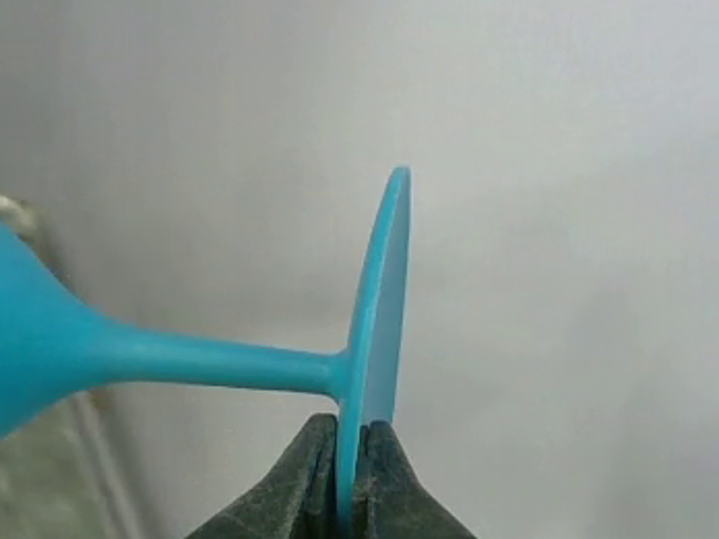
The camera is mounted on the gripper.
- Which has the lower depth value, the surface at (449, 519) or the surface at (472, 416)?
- The surface at (449, 519).
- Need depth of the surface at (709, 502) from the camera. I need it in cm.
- About 24.9 centimetres.
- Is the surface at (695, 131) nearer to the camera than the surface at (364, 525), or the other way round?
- The surface at (364, 525).
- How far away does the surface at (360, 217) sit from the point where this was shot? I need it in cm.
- About 37.2 centimetres.
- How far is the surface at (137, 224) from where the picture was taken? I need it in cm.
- About 59.2 centimetres.
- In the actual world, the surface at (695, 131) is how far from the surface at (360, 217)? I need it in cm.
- About 16.6 centimetres.
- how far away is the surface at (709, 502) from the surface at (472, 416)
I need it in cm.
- About 10.4 centimetres.
